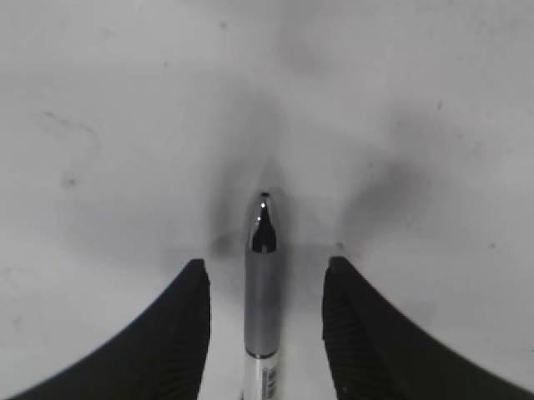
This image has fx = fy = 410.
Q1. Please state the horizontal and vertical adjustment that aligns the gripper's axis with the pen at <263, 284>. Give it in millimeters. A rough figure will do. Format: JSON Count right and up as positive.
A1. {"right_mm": -1, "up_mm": -4}

